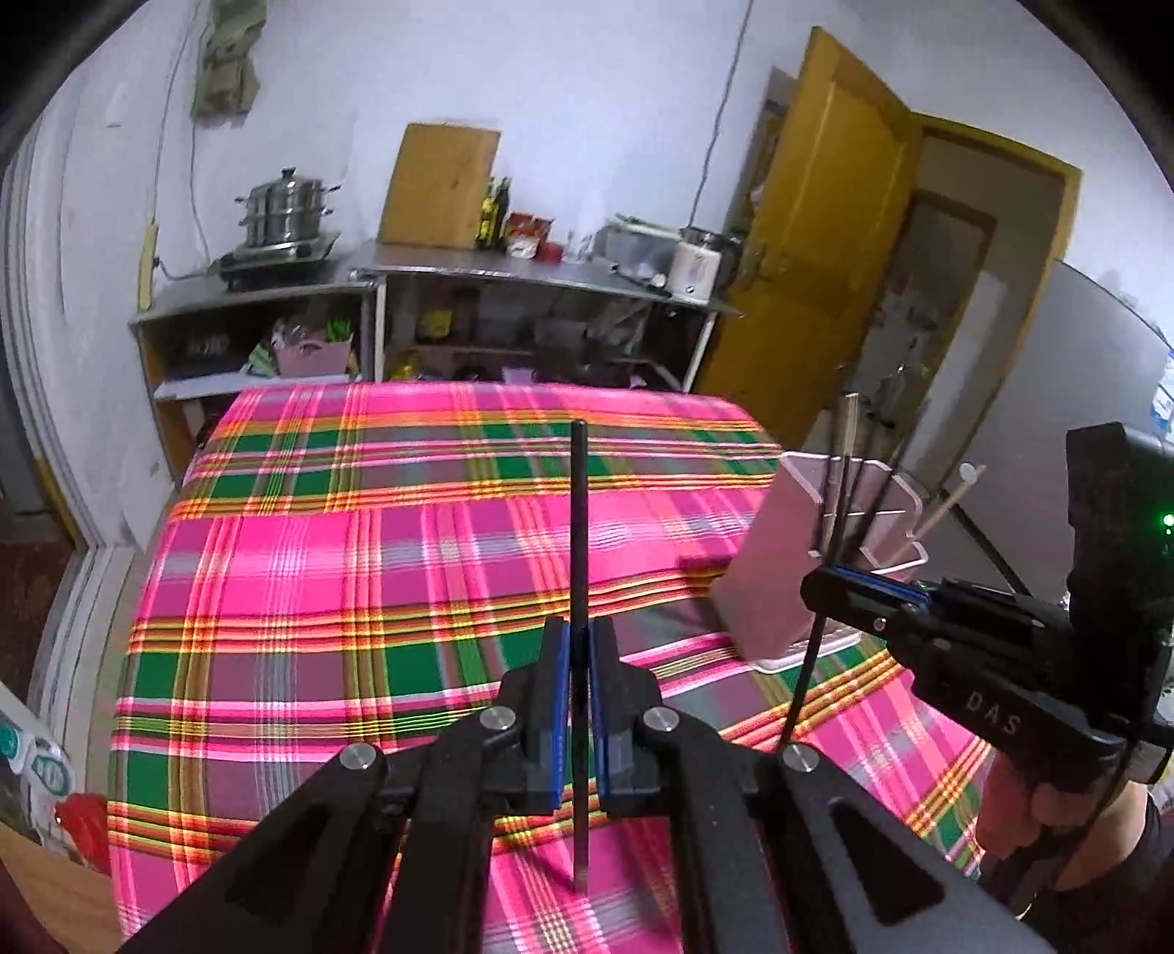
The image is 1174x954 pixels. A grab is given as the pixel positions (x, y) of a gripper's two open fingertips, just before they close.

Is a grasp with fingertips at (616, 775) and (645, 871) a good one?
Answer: No

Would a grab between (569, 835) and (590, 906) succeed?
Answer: Yes

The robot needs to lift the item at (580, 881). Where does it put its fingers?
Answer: [[562, 897], [598, 860]]

